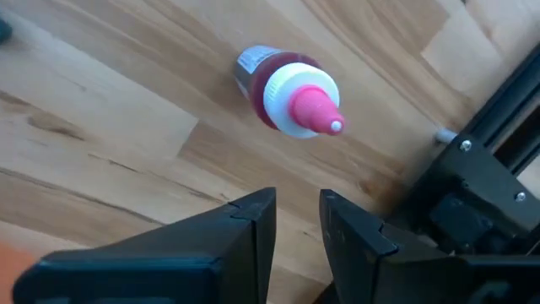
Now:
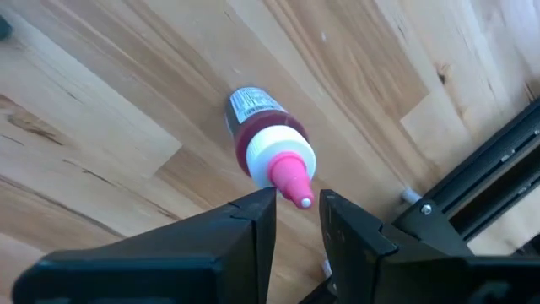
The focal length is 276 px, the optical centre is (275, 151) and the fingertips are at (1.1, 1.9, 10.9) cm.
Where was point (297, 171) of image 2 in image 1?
[320, 99]
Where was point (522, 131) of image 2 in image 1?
out of view
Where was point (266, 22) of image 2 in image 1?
out of view
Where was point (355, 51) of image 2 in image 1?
out of view
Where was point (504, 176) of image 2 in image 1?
out of view
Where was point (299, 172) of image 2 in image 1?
[323, 100]
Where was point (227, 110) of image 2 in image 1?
[236, 72]
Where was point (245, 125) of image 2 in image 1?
[257, 72]
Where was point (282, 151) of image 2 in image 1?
[299, 86]
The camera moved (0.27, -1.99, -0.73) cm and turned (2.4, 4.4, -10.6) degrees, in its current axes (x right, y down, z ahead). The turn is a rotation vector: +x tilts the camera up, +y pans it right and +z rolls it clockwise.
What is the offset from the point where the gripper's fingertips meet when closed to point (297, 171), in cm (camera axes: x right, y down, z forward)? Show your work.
Same point in image 1: (320, 99)
Lens distortion: small
Without the rotation = (320, 99) rotated by (-2.4, -4.4, 10.6) degrees = (306, 118)
Shift in y = 118 - 171 = -53 px
Pixels from centre = 118 - 151 = -33 px
Depth = (focal length · move down - pixels from centre · move ahead) / shift = (276 · (-1.99) - (-33) · (-0.73)) / (-53) = (-549.24 - 24.09) / (-53) = -573.33 / (-53) = 10.8 cm
Right of the camera = (x - centre x) · depth / focal length = (297 - 275) · 10.8 / 276 = 0.9 cm
Down from the camera = (y - centre y) · depth / focal length = (171 - 151) · 10.8 / 276 = 0.8 cm
From the fingertips = (right, down, depth) - fingertips = (0.9, 0.8, 10.8) - (1.1, 1.9, 10.9) = (-0.2, -1.1, -0.1) cm
Would the fingertips close on that exact spot? maybe
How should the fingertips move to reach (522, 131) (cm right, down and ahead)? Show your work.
Same point in image 1: out of view, so can't triangulate
Depth by eye ≈ 24.3 cm
Right of the camera ≈ 22.1 cm
Down from the camera ≈ -1.8 cm
From the fingertips = (right, down, depth) - fingertips = (22.1, -1.8, 24.3) - (1.1, 1.9, 10.9) = (21.0, -3.7, 13.4) cm
Would the fingertips close on that exact spot? no
